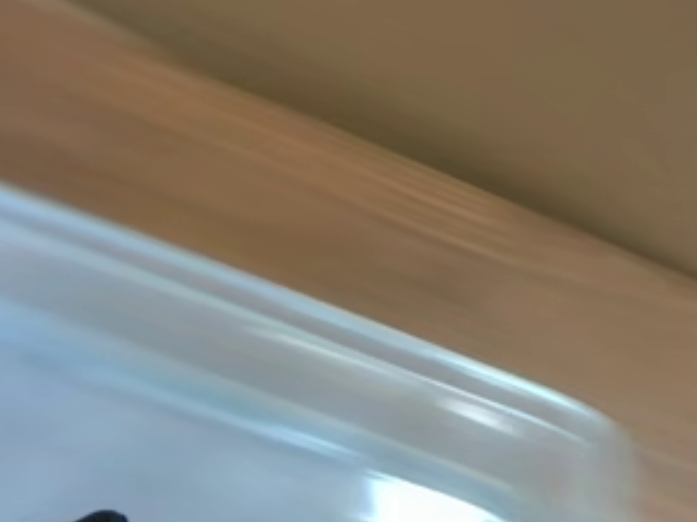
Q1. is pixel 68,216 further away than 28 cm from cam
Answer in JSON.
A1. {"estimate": true}

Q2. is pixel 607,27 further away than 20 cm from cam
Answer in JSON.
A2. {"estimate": true}

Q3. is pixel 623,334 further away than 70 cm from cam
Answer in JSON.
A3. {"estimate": false}

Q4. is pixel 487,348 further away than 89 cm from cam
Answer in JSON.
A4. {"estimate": false}

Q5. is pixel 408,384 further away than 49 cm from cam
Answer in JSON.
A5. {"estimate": false}

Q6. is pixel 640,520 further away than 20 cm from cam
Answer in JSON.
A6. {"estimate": true}

